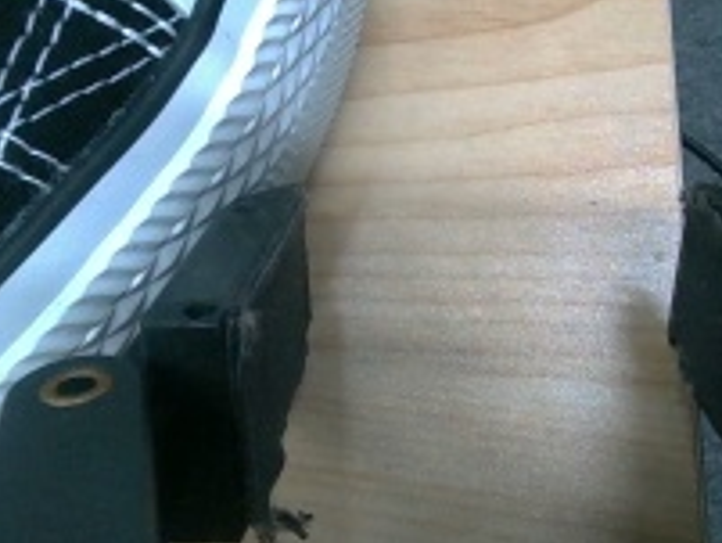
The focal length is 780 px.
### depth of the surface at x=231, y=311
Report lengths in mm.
69

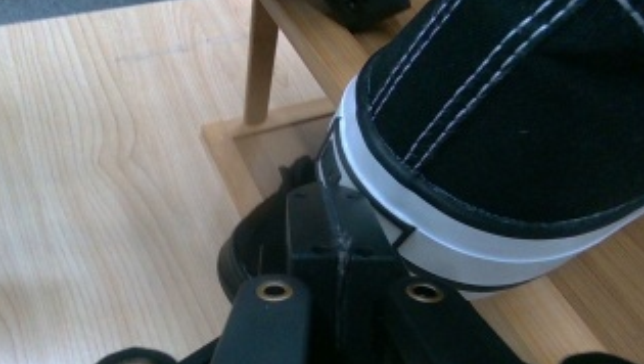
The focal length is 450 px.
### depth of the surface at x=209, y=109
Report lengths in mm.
395

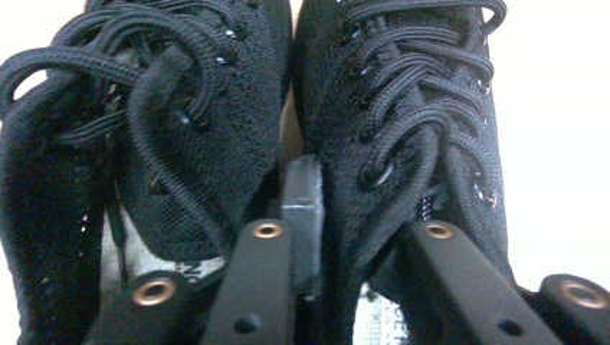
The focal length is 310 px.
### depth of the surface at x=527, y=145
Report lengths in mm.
182

